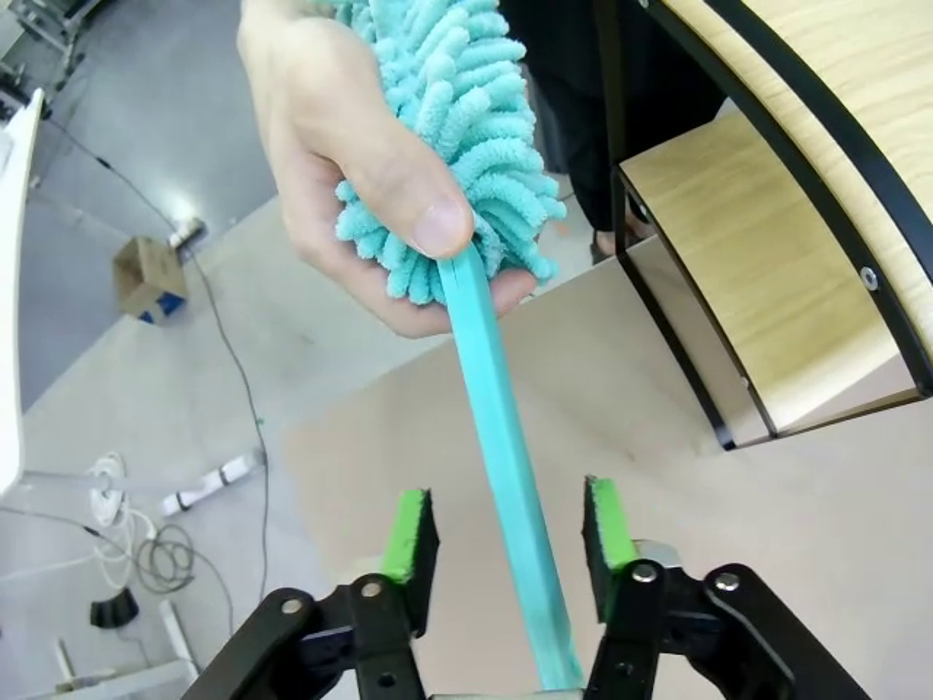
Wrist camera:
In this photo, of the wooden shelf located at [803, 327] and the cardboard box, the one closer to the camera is the wooden shelf.
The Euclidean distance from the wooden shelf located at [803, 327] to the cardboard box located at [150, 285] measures 75.8 inches.
